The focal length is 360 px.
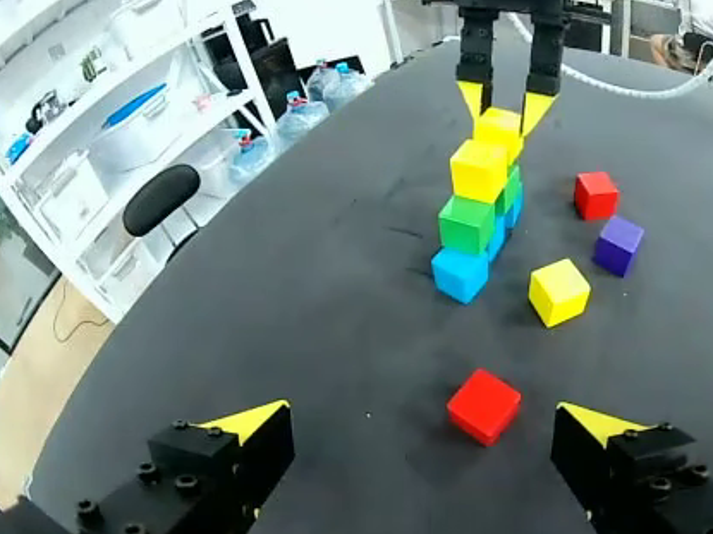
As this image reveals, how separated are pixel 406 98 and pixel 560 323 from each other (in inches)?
17.15

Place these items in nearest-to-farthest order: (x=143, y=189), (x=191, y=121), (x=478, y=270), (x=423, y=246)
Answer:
1. (x=478, y=270)
2. (x=423, y=246)
3. (x=143, y=189)
4. (x=191, y=121)

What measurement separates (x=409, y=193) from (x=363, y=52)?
104.78 inches

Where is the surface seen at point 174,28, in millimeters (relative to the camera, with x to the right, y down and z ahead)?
(-939, -1130, 1306)

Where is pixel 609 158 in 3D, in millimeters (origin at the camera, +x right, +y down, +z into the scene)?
(271, -124, 314)

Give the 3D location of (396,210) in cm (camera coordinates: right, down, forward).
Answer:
(3.8, -5.5, 34.6)

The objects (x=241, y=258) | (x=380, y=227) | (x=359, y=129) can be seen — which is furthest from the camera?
(x=359, y=129)

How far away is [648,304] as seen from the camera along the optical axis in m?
0.20

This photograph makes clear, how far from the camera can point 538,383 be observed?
0.20 m

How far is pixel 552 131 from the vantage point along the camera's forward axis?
1.219ft

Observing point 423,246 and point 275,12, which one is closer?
point 423,246

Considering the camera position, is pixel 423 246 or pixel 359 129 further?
pixel 359 129

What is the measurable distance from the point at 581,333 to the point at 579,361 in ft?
0.07

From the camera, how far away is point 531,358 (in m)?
0.21

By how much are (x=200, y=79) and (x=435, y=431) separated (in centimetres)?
209.2

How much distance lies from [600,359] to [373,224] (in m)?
0.23

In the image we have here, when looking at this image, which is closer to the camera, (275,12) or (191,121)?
(191,121)

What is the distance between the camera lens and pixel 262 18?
5.335 ft

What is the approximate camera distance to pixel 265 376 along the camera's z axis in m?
0.27

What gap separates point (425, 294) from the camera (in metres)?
0.27

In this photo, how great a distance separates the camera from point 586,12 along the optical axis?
159mm

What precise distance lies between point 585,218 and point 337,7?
2.65m

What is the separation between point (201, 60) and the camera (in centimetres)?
161.5
